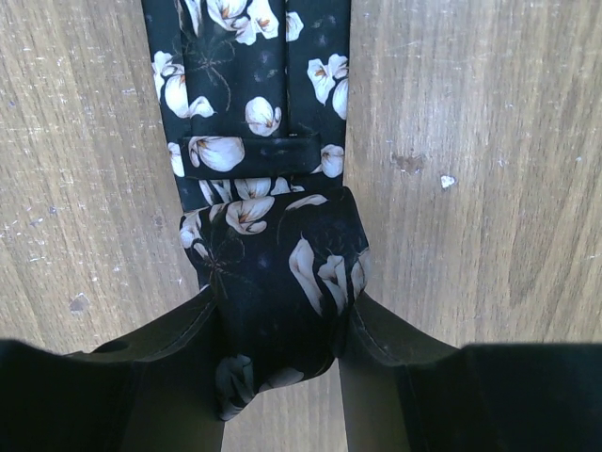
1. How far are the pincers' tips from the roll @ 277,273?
2.1 in
